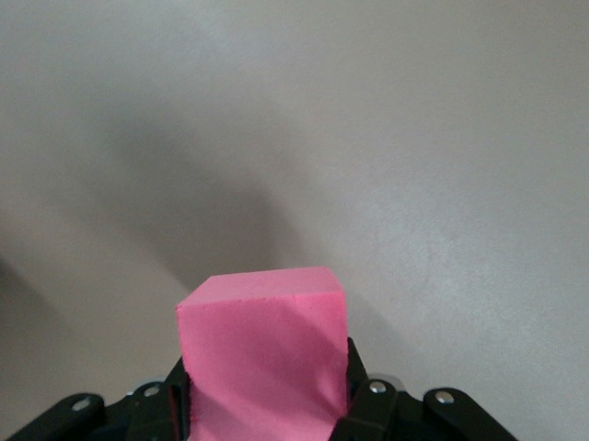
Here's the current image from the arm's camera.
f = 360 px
[request] Which sits further from the lens, the bright pink cube at x=264, y=355 or point x=512, y=59?
[reply] Point x=512, y=59
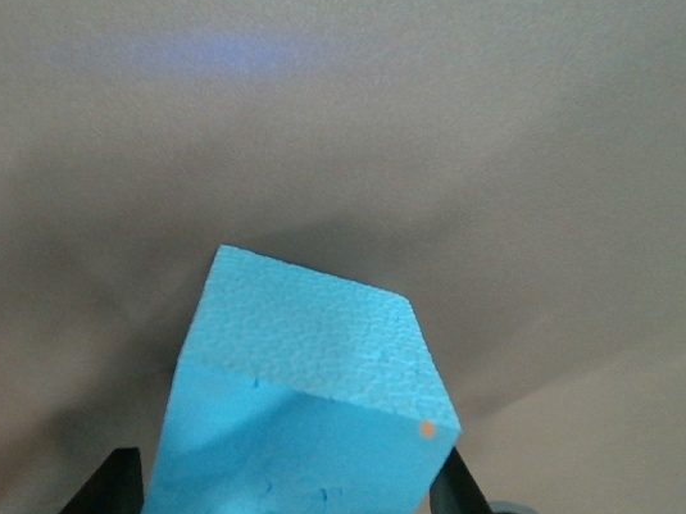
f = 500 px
[request] Which sits further from the lens, the tilted light blue cube at x=292, y=463 or point x=108, y=109?
[reply] Point x=108, y=109
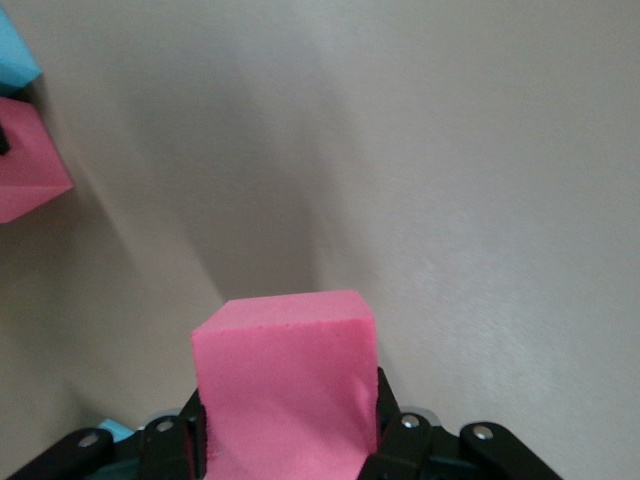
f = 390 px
[request] Which sits further from the lens, the pink block at x=285, y=380 or point x=81, y=369?
[reply] Point x=81, y=369
